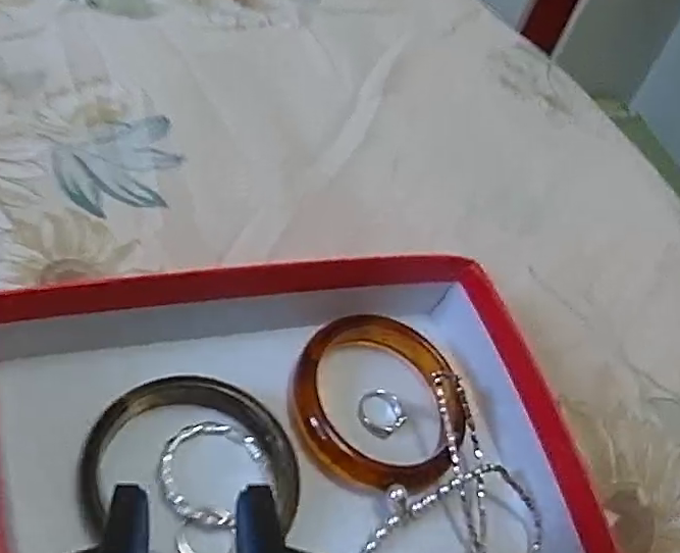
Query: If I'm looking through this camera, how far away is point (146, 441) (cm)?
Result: 20.3 centimetres
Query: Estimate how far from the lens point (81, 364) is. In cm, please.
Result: 21.0 centimetres
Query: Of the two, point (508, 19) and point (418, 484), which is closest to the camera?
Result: point (418, 484)
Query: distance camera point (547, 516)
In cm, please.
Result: 23.8 centimetres
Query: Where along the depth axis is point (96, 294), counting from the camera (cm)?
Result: 19.6 centimetres
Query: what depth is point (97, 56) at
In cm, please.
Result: 34.0 centimetres
